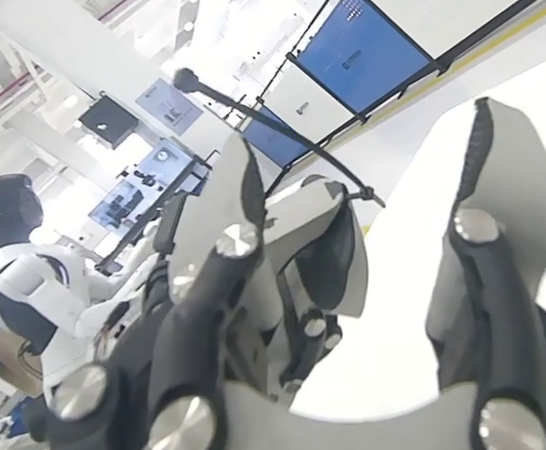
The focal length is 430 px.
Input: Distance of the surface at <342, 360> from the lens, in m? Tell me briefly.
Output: The depth of the surface at <342, 360> is 0.514 m.
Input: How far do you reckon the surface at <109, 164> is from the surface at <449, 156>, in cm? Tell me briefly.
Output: The distance of the surface at <109, 164> from the surface at <449, 156> is about 488.8 cm.
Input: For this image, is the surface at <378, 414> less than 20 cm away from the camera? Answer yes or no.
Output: No.
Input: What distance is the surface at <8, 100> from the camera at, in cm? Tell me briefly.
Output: The depth of the surface at <8, 100> is 473.9 cm.
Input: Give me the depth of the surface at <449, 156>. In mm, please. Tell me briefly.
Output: The z-distance from the camera to the surface at <449, 156> is 556 mm.
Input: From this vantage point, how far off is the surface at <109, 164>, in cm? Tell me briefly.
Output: The surface at <109, 164> has a depth from the camera of 502.2 cm.
